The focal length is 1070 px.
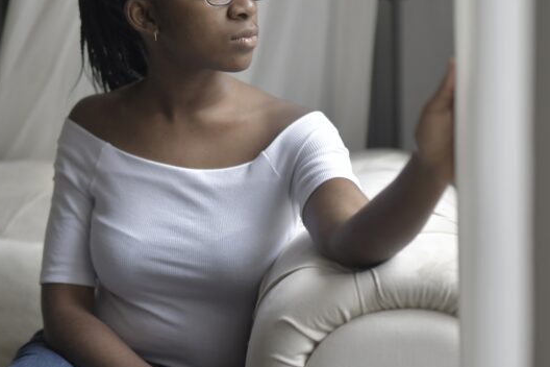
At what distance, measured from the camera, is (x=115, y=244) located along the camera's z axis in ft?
3.38

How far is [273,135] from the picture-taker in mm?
1025

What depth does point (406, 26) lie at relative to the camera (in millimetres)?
1825

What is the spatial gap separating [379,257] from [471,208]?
0.21 m

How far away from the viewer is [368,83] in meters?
1.53

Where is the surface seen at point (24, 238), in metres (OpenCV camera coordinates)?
(-0.34, 0.07, 1.42)

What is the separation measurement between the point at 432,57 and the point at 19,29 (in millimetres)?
606

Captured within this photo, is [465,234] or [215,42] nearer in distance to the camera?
[465,234]

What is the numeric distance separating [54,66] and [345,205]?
745 millimetres

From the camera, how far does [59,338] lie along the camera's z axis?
3.42 feet

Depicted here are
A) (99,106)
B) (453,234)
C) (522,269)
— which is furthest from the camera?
(99,106)

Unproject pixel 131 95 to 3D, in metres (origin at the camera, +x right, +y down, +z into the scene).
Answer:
(-0.15, -0.09, 1.10)

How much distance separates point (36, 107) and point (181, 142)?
57 cm

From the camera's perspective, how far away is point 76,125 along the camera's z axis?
1.11 m

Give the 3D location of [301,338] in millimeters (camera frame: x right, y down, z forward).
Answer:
(20, 119, 827)

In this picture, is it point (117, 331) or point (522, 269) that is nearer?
point (522, 269)

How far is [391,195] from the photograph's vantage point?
0.80m

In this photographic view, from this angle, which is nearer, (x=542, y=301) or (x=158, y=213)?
(x=542, y=301)

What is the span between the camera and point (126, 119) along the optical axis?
1086 millimetres

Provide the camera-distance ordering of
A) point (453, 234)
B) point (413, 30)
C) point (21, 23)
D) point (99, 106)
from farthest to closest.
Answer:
point (413, 30), point (21, 23), point (99, 106), point (453, 234)

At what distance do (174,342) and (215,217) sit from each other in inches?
5.1

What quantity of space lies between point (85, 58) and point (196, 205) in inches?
20.6

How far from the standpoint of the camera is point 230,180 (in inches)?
40.0
